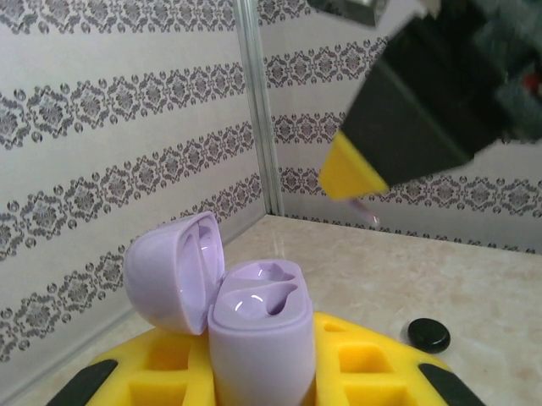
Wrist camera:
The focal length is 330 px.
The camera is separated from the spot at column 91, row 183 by 20.5 in.
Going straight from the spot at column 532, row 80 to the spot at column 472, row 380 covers 14.7 in.
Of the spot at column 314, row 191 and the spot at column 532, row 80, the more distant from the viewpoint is the spot at column 314, row 191.
